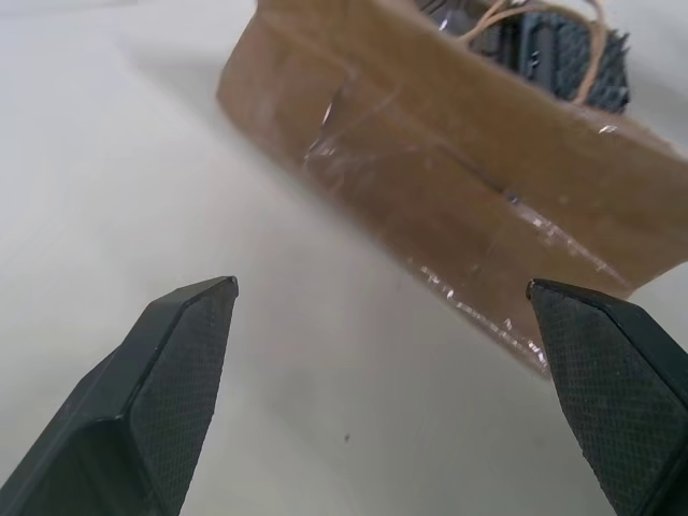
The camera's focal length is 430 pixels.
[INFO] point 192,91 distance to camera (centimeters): 22.6
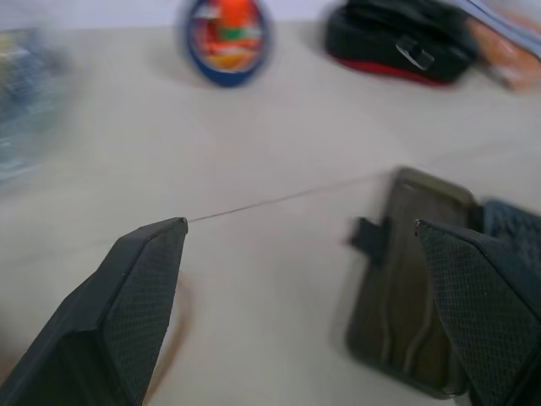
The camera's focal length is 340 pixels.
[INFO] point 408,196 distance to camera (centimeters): 32.4
